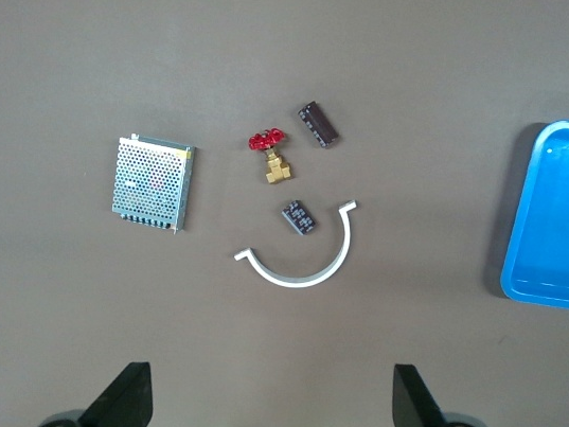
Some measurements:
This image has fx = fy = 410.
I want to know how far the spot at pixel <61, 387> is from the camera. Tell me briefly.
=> About 28.1 in.
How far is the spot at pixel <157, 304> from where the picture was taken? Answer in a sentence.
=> It's about 26.5 in away.
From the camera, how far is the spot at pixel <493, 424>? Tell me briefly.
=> 25.9 in, roughly.
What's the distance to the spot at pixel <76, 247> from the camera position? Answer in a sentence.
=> The depth is 26.3 in.
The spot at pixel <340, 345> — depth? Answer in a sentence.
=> The camera is 25.9 in from the spot at pixel <340, 345>.
